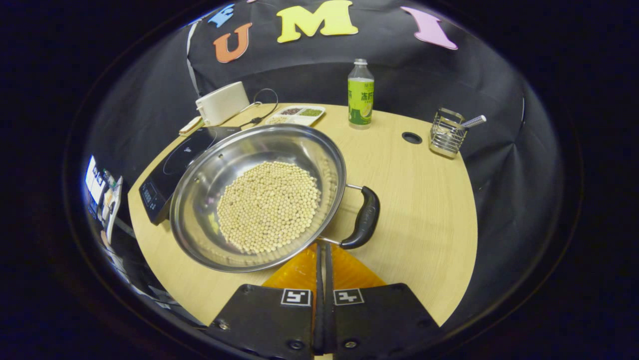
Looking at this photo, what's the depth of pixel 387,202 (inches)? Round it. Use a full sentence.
Relative to the camera, pixel 387,202 sits at a depth of 9 inches.
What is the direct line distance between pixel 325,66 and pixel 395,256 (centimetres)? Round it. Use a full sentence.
The real-world distance between pixel 325,66 and pixel 395,256 is approximately 70 centimetres.
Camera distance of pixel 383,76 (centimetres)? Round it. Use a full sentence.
The depth of pixel 383,76 is 41 centimetres.
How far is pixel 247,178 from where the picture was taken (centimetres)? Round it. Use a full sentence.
Pixel 247,178 lies at roughly 26 centimetres from the camera.
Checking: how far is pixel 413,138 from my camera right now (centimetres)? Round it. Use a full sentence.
The camera is separated from pixel 413,138 by 35 centimetres.
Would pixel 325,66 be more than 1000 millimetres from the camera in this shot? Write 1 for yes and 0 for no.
0
